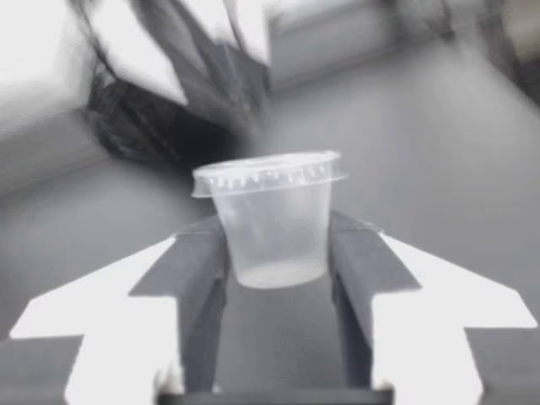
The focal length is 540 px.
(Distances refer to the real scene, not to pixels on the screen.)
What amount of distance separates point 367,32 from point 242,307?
41.2 centimetres

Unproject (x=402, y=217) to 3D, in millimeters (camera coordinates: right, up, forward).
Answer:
(89, -14, 418)

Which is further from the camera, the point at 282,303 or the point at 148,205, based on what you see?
the point at 148,205

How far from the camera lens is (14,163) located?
682 mm

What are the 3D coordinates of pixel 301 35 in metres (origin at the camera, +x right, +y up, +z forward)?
(0.019, 0.217, 0.713)

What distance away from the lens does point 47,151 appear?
67.9cm

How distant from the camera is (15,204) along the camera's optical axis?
0.611 metres

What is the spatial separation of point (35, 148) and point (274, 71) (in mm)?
324

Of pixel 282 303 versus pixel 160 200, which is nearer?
pixel 282 303

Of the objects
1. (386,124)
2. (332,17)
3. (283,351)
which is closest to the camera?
(283,351)

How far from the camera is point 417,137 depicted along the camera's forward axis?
48.7 centimetres

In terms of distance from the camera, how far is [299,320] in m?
0.375

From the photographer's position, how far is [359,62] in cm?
62.0

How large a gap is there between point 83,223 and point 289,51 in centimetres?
33.0

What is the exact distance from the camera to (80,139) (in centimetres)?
67.4

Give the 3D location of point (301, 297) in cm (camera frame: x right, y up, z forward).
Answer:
(1.0, -7.1, 38.9)

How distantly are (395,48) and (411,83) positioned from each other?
0.083m

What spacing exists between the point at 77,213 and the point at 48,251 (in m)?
0.052

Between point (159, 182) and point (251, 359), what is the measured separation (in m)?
0.253

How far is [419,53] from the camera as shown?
0.599 m

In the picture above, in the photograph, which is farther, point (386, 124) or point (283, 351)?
point (386, 124)

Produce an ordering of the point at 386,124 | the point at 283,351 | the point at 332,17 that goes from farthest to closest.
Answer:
1. the point at 332,17
2. the point at 386,124
3. the point at 283,351

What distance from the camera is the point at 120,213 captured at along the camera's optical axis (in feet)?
1.757
